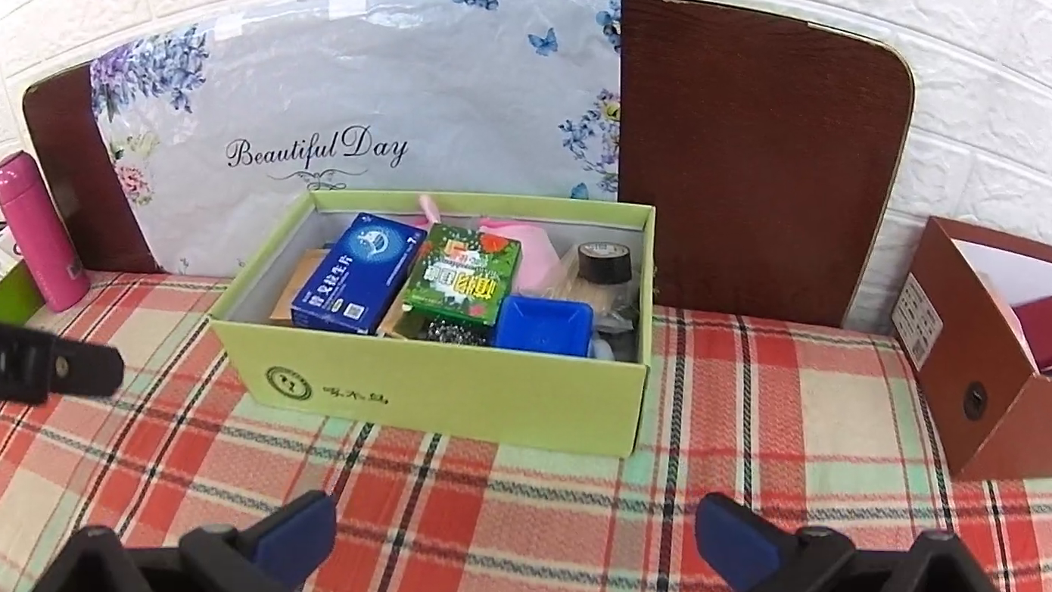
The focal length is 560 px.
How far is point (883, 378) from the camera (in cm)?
37.0
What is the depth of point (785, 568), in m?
0.074
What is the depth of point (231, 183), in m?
0.441
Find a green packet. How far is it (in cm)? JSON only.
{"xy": [463, 272], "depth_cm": 34.4}
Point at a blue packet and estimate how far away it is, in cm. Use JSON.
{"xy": [358, 279], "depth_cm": 36.0}
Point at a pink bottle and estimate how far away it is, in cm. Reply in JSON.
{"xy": [59, 256], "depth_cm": 48.4}
